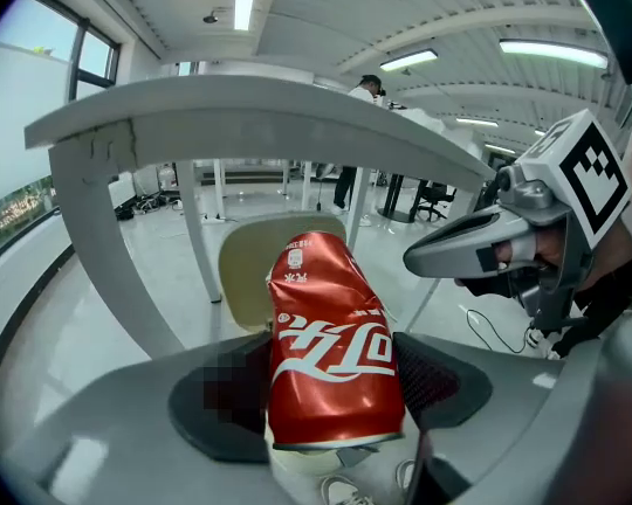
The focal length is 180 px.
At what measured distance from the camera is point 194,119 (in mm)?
119

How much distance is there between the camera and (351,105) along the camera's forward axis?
148 mm

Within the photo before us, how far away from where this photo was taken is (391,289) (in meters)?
1.018

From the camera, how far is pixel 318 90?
0.130 metres

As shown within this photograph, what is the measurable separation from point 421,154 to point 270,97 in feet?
0.727

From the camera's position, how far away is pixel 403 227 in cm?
194.5

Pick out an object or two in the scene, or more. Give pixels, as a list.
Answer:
- can [331,351]

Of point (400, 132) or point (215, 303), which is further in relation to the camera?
point (215, 303)

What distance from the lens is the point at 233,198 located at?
91.75 inches

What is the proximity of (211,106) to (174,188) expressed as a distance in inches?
121.10

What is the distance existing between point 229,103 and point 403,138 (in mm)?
204

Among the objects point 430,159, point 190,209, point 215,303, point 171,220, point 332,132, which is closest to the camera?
point 332,132

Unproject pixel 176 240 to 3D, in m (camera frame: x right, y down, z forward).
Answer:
(-1.143, -0.097, 1.249)

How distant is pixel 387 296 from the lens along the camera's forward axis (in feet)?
3.160

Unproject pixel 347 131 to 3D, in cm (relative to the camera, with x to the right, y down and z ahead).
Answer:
(3.3, -13.7, 17.2)

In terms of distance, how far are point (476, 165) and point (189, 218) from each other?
877mm

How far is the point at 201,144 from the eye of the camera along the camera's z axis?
5.67 inches

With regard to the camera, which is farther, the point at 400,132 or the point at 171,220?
the point at 171,220
